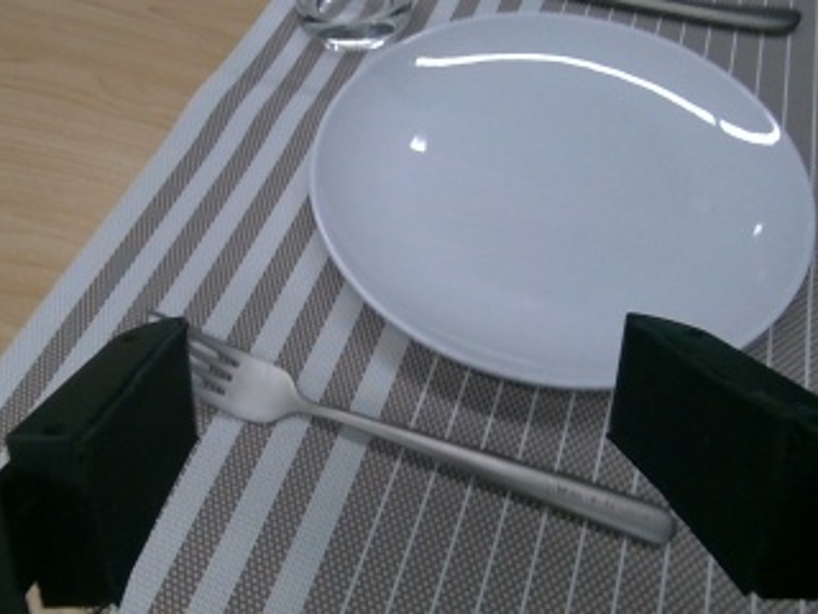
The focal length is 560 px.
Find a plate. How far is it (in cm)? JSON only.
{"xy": [568, 180], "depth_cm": 24.6}
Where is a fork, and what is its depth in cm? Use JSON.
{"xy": [417, 443], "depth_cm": 19.2}
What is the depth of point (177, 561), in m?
0.18
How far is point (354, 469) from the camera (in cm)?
19.4
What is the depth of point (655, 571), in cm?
17.4
